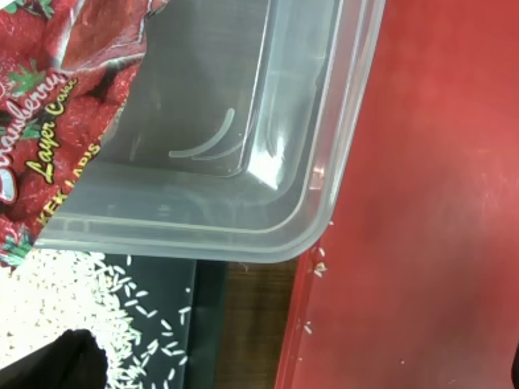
How far away from the viewer does the red tray located at <316, 319> sit (centimeters)? around 25.3 centimeters
What is the lateral distance, with direction, from the gripper tips to the red tray located at <316, 319> (centimeters)? right by 0.4 centimeters
With respect to the gripper, is the red-and-white wrapper located at <5, 119> located on the left or on the right? left
Tell me the along-axis distance from the gripper's tips to the red-and-white wrapper located at <5, 119>. Use centimeters. around 4.1 centimeters
Please tell me how far I should go up or down in the gripper frame to center on the red-and-white wrapper located at <5, 119>. Use centimeters. up by 4.2 centimeters
